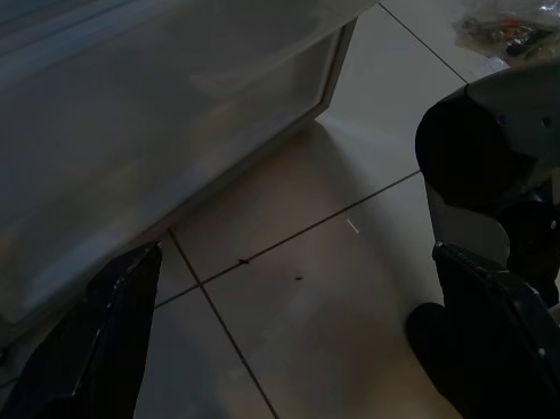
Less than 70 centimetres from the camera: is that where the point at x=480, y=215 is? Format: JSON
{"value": true}
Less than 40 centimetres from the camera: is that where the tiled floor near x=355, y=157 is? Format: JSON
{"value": false}
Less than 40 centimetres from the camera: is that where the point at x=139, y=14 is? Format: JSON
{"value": true}
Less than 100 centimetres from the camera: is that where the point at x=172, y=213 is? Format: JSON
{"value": true}
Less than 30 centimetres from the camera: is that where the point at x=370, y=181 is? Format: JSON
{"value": false}
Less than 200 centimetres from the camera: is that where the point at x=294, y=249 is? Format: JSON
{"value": true}
